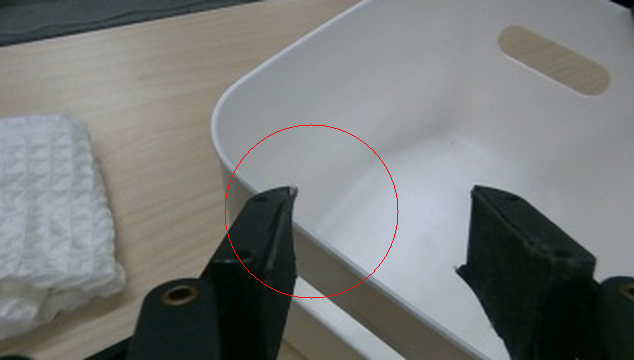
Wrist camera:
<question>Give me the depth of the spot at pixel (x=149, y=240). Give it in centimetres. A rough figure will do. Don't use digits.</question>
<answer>Twenty-nine centimetres.</answer>
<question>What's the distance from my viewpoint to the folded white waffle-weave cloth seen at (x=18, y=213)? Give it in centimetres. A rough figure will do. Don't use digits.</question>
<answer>Twenty-five centimetres.</answer>
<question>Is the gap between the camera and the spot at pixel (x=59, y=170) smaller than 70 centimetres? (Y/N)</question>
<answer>Y.</answer>
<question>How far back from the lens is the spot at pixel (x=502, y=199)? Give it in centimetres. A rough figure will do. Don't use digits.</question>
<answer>Nine centimetres.</answer>
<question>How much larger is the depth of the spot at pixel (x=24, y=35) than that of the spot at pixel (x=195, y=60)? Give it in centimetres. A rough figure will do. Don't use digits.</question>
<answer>Ninety-five centimetres.</answer>
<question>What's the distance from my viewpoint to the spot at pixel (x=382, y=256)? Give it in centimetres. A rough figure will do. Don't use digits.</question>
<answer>Twenty-nine centimetres.</answer>
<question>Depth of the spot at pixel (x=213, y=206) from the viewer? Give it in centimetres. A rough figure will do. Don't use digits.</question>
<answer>Thirty-one centimetres.</answer>
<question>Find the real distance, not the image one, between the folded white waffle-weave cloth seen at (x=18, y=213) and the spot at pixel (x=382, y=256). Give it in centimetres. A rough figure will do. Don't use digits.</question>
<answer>Twenty-two centimetres.</answer>
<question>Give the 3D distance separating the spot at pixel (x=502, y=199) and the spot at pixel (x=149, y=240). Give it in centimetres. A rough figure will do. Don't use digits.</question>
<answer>Twenty-five centimetres.</answer>
